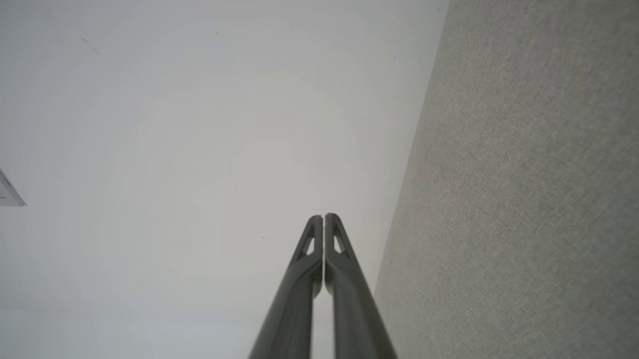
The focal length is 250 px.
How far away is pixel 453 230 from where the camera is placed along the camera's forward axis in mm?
247

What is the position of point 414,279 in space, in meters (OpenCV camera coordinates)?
(0.133, 0.140, 0.342)

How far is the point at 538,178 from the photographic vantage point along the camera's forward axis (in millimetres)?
153

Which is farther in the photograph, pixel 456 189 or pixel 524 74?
pixel 456 189

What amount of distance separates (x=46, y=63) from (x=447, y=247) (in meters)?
0.73

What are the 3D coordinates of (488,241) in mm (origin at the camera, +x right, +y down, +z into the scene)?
(136, 50, 196)

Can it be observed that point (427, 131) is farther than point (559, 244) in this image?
Yes

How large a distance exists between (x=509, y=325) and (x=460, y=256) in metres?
0.07

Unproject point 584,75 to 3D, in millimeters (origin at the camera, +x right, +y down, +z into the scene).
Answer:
(143, -56, 126)

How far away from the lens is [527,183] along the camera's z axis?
0.16 m

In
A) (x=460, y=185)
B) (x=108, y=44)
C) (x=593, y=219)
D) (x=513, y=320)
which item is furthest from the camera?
(x=108, y=44)

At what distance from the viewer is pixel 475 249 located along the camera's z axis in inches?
8.33

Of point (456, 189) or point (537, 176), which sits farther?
point (456, 189)

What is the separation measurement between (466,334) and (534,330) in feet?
0.26

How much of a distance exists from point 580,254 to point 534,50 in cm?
13.0

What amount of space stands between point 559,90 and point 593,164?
48 mm

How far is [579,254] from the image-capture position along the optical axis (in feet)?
0.42

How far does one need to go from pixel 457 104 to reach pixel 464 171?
72 millimetres

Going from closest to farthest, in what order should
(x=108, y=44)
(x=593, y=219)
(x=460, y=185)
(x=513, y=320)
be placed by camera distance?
(x=593, y=219), (x=513, y=320), (x=460, y=185), (x=108, y=44)

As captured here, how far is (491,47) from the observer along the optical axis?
0.664 ft

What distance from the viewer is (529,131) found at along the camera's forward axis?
161 millimetres

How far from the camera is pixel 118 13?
410 mm

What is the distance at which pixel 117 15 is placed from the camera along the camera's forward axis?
411 millimetres
